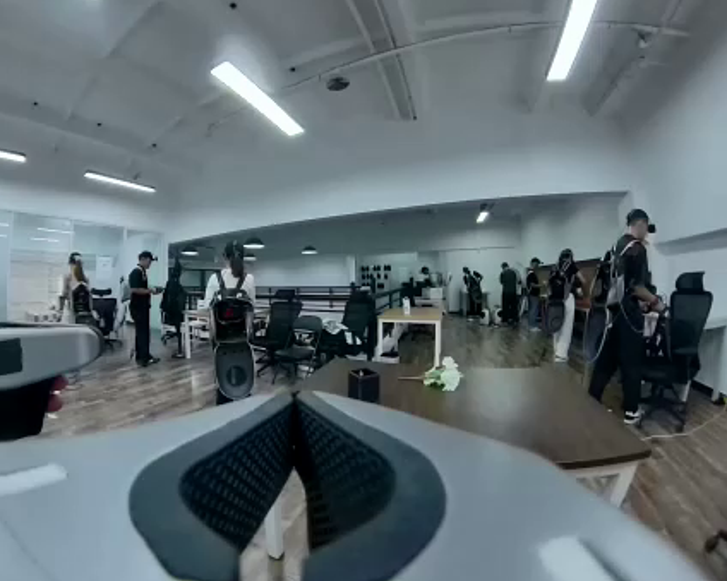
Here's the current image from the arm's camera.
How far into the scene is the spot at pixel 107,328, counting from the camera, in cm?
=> 318 centimeters
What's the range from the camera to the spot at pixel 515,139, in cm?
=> 307 centimeters
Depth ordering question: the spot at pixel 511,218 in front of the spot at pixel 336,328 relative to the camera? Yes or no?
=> no
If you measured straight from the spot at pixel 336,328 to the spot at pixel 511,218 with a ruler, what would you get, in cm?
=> 492 centimeters
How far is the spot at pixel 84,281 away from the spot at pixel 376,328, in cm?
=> 414 centimeters
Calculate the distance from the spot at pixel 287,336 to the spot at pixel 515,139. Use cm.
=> 412 centimeters
